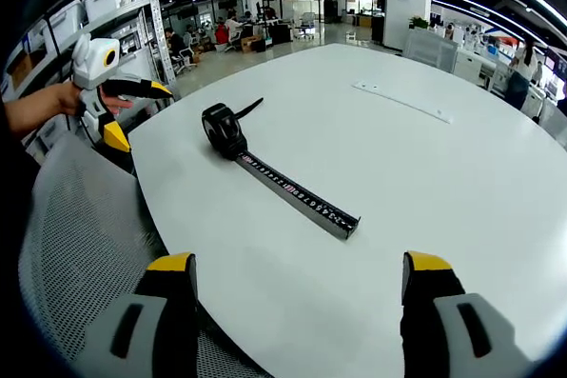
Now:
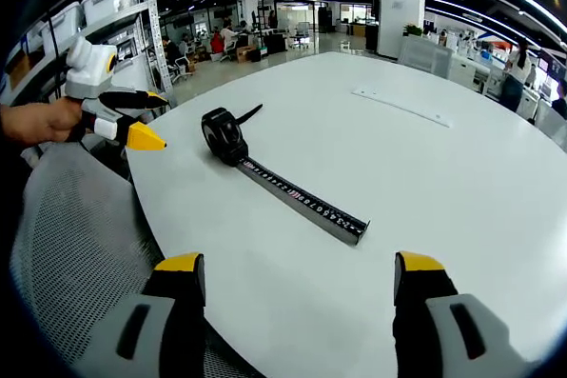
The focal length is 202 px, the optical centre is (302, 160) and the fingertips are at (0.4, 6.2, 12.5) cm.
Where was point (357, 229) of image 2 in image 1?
[348, 224]
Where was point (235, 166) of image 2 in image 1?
[234, 160]
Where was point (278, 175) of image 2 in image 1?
[274, 169]
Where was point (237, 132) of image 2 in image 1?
[236, 127]
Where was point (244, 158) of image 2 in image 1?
[243, 152]
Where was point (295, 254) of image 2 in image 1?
[288, 248]
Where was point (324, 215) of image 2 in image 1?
[317, 210]
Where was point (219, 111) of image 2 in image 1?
[218, 107]
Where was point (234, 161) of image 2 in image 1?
[233, 155]
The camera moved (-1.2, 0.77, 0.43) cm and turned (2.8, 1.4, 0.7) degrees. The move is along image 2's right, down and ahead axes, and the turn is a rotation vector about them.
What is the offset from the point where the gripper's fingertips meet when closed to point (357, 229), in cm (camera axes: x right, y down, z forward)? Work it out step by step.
Same point in image 1: (348, 224)
Lens distortion: too large to triangulate
Estimated depth ≈ 21.2 cm
Right of the camera ≈ 6.2 cm
Down from the camera ≈ 7.7 cm
Offset = (right, down, depth) - fingertips = (6.2, 7.7, 21.2) - (0.4, 6.2, 12.5) = (5.8, 1.5, 8.7) cm
If I closed now, would that point be between the fingertips? no
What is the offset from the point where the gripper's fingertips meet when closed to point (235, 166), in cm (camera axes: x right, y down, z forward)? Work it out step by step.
Same point in image 1: (234, 160)
Lens distortion: small
Corrected for the turn = (234, 160) rotated by (-2.8, -1.4, -0.7) degrees = (228, 171)
Disparity in x = 228 - 235 = -7 px, too small to triangulate
Estimated depth ≈ 32.3 cm
Right of the camera ≈ -11.1 cm
Down from the camera ≈ 0.9 cm
Offset = (right, down, depth) - fingertips = (-11.1, 0.9, 32.3) - (0.4, 6.2, 12.5) = (-11.5, -5.3, 19.8) cm
If I closed now, would that point be between the fingertips? no
